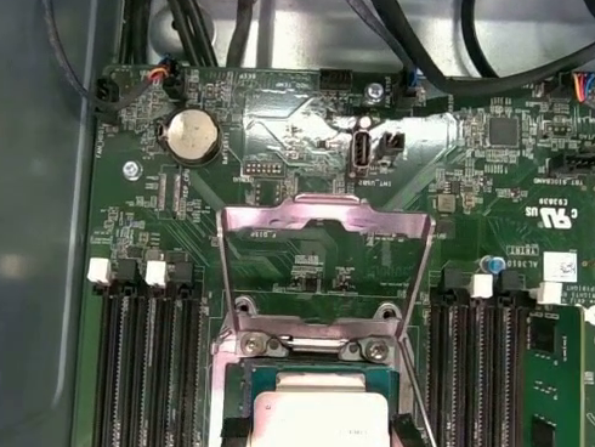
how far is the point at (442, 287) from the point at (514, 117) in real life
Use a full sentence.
The vector from the point at (514, 117) to the point at (442, 287) has a length of 7.7 centimetres.

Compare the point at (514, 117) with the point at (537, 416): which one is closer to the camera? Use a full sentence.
In this photo, of the point at (514, 117) and the point at (537, 416), the one closer to the camera is the point at (537, 416).

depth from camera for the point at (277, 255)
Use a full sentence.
The estimated depth of the point at (277, 255) from the camera is 18.6 centimetres.

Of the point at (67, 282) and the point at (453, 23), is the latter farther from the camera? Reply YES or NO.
YES

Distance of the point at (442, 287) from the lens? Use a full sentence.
Seen from the camera, the point at (442, 287) lies at a depth of 17.4 centimetres.

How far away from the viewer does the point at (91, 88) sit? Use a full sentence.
The camera sees the point at (91, 88) at a depth of 18.9 centimetres.

